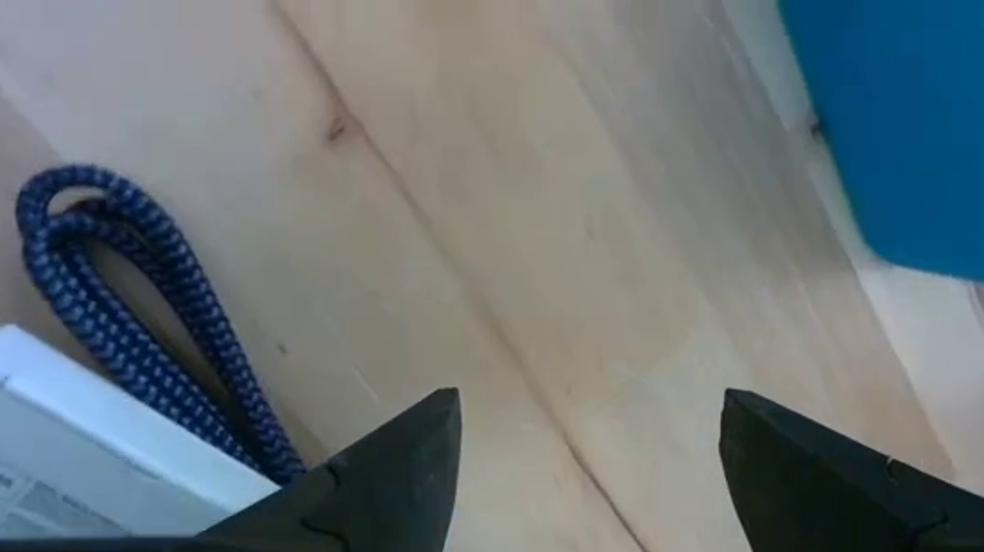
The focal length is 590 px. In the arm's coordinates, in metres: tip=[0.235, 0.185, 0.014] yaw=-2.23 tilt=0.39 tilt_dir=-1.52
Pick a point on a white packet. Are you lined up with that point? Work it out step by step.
White packet: pixel (67, 468)
Where the gripper would land: (559, 391)
Error right in the picture ~ -0.082 m
Error up in the picture ~ 0.003 m
Picture right, in the arm's axes = (cos(yaw), sin(yaw)) = (cos(-2.23), sin(-2.23)) = (-0.612, -0.790)
Picture up, in the arm's axes = (-sin(yaw), cos(yaw)) = (0.790, -0.612)
Move = error right * picture right + error up * picture up = -0.082 * (-0.612, -0.790) + 0.003 * (0.790, -0.612) = (0.053, 0.063) m
New position = tip + move = (0.235, 0.185) + (0.053, 0.063) = (0.288, 0.248) m
Length of the move = sqrt(0.053**2 + 0.063**2) = 0.082 m
Lined up (within 0.02 m)? 0.082 >= 0.02, so no
